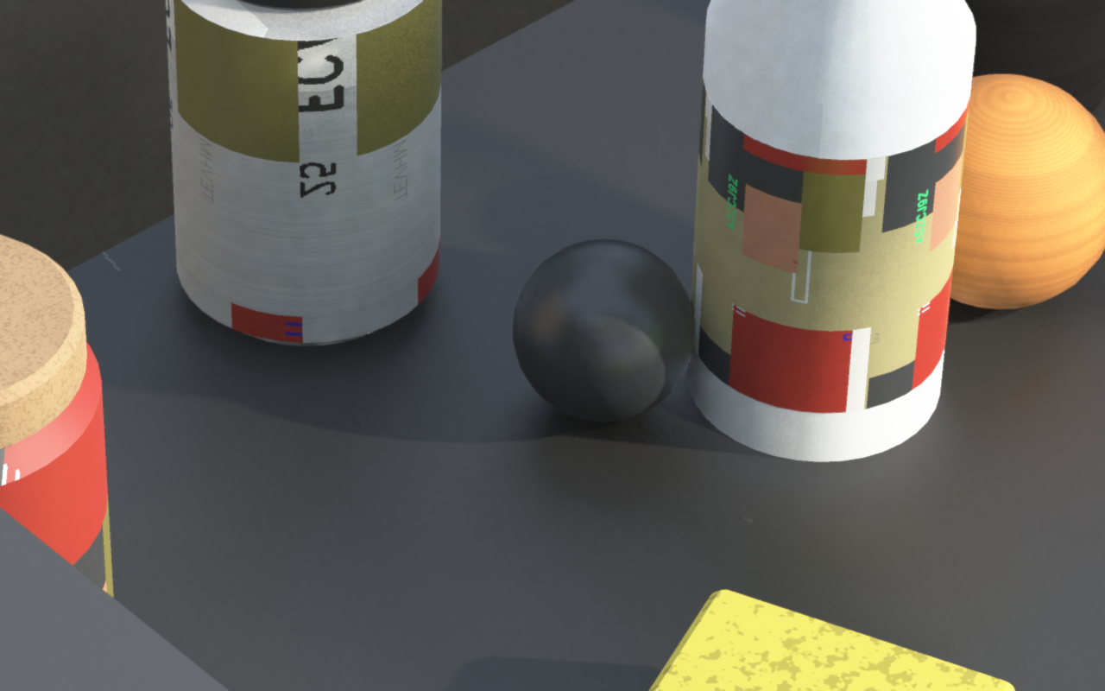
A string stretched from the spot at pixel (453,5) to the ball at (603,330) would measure 62.4 cm.
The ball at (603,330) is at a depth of 102.4 cm.
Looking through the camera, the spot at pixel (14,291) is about 90.6 cm away.
